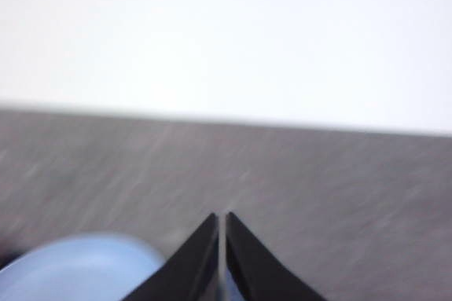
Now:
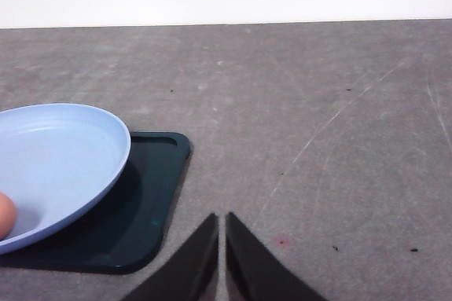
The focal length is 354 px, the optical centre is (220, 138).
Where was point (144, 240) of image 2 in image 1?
out of view
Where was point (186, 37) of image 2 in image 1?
[210, 138]
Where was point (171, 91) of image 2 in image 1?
[201, 212]
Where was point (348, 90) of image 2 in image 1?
[365, 226]
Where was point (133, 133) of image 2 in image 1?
hidden
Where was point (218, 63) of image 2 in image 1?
[243, 177]
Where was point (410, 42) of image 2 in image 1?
[419, 165]
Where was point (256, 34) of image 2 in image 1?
[275, 140]
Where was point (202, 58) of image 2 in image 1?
[227, 169]
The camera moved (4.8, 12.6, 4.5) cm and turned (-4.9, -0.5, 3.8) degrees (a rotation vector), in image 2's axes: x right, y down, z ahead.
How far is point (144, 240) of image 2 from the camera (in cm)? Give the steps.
Same point in image 1: out of view, so can't triangulate
Estimated depth ≈ 25.9 cm
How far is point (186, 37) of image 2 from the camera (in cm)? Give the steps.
Same point in image 1: (210, 138)
Lens distortion: small
With the camera's turn undone = (210, 138) rotated by (4.9, 0.5, -3.8) degrees = (212, 108)
Disparity in y = 108 - 37 = 71 px
Pixels from centre = 108 - 138 = -30 px
Depth = (focal length · move down - pixels from centre · move ahead) / disparity = (354 · 12.6 - (-30) · 4.5) / 71 = (4460.4 - (-135)) / 71 = 4595.4 / 71 = 64.7 cm
